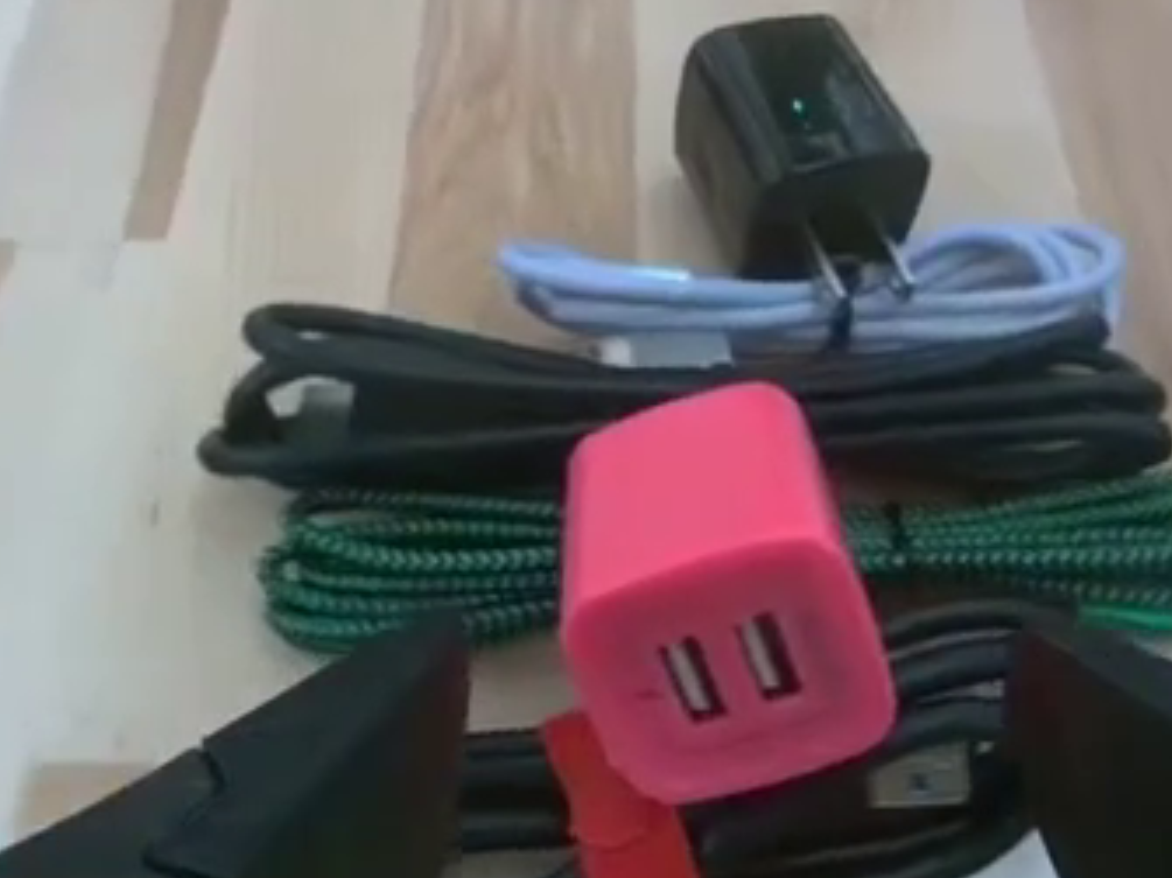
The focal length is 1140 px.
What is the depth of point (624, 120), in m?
0.235
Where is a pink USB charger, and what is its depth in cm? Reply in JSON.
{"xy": [725, 624], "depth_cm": 12.3}
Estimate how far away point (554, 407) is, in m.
0.175
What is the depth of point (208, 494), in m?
0.190
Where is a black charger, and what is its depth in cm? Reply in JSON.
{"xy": [802, 138], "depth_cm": 19.0}
